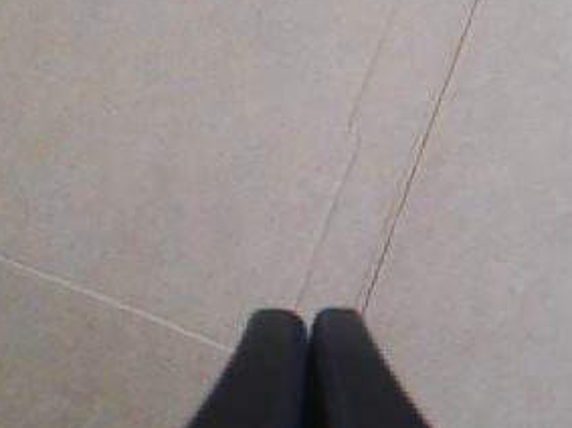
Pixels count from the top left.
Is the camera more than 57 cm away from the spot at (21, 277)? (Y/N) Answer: N
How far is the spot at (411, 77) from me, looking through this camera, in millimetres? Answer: ~273 mm
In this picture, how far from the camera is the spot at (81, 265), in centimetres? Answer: ~25.6 cm
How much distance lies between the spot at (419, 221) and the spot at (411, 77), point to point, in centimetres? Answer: ~4.0 cm
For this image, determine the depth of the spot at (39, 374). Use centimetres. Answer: ~25.1 cm
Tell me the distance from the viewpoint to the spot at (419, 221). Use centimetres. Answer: ~26.7 cm
